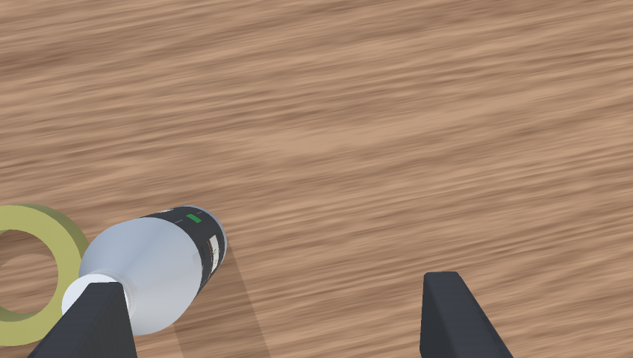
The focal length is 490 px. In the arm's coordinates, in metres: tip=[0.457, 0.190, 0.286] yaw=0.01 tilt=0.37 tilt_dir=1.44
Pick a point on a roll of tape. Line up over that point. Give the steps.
Roll of tape: at (67, 259)
Where the gripper would land: (285, 211)
Offset right in the image ≈ -0.180 m
Offset up in the image ≈ -0.031 m
Image right, in the arm's axes = (cos(yaw), sin(yaw)) = (cos(0.01), sin(0.01)) = (1.000, 0.010)
Image up, in the arm's axes = (-sin(yaw), cos(yaw)) = (-0.010, 1.000)
Move = offset right · image right + offset up · image up = -0.180 · (1.000, 0.010) + (-0.031) · (-0.010, 1.000) = (-0.180, -0.033) m
New position = tip + move = (0.457, 0.190) + (-0.180, -0.033) = (0.277, 0.157) m
Distance to move = √((-0.180)² + (-0.033)²) = 0.183 m
Lined up to begin with (within 0.02 m)? 0.183 ≥ 0.02, so no
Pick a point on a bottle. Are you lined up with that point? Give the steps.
Bottle: at (154, 263)
Where the gripper would land: (285, 211)
Offset right in the image ≈ -0.070 m
Offset up in the image ≈ -0.013 m
Image right, in the arm's axes = (cos(yaw), sin(yaw)) = (cos(0.01), sin(0.01)) = (1.000, 0.010)
Image up, in the arm's axes = (-sin(yaw), cos(yaw)) = (-0.010, 1.000)
Move = offset right · image right + offset up · image up = -0.070 · (1.000, 0.010) + (-0.013) · (-0.010, 1.000) = (-0.070, -0.014) m
New position = tip + move = (0.457, 0.190) + (-0.070, -0.014) = (0.387, 0.176) m
Distance to move = √((-0.070)² + (-0.014)²) = 0.071 m
Lined up (within 0.02 m)? 0.071 ≥ 0.02, so no
